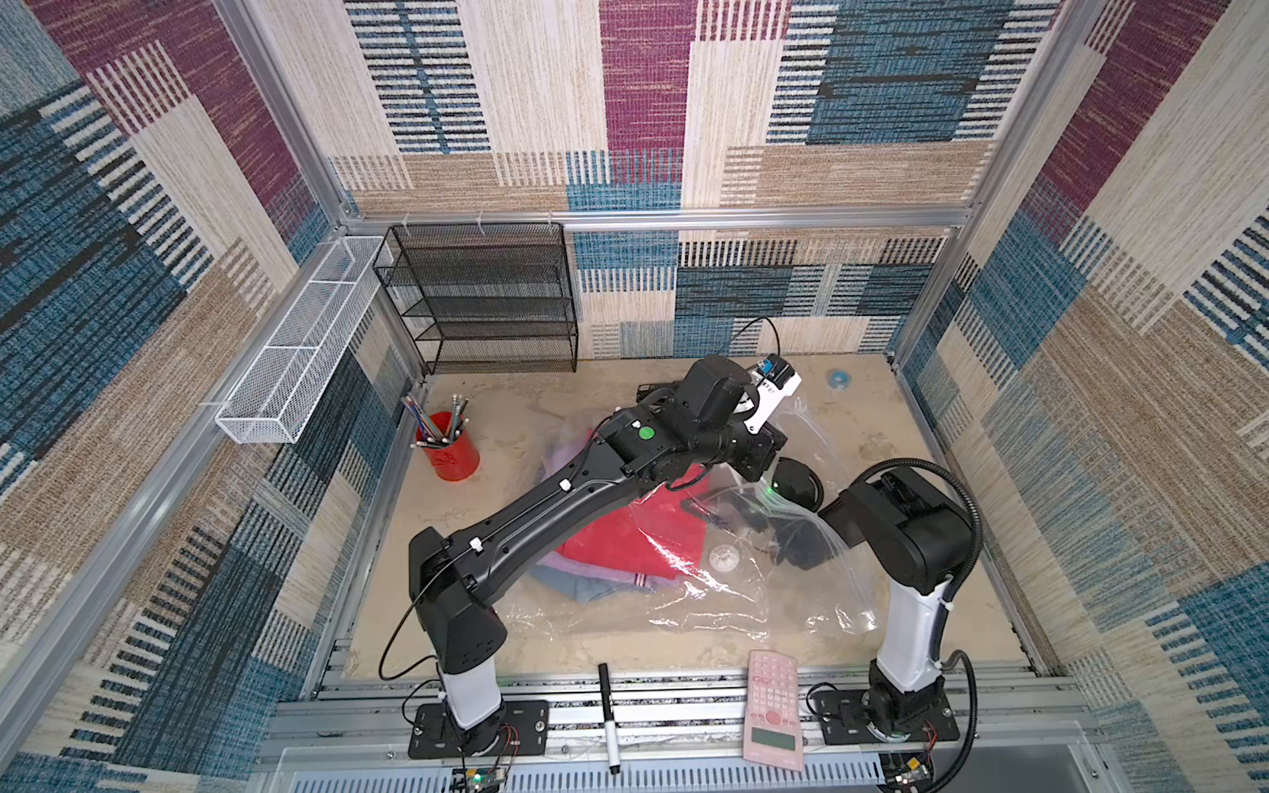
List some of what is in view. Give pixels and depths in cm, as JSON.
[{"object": "red pen cup", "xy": [457, 461], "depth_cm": 98.6}, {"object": "pens in cup", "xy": [456, 420], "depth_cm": 94.0}, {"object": "pink calculator", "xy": [772, 684], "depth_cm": 77.4}, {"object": "blue tape roll", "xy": [839, 380], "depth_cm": 118.5}]
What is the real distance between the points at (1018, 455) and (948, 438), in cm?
20.1
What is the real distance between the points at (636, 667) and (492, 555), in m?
0.476
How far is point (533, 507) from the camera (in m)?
0.462
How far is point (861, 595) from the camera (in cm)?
67.9
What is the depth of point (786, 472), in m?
0.801
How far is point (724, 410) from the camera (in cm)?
53.0
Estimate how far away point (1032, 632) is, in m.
0.872
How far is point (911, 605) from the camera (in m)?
0.568
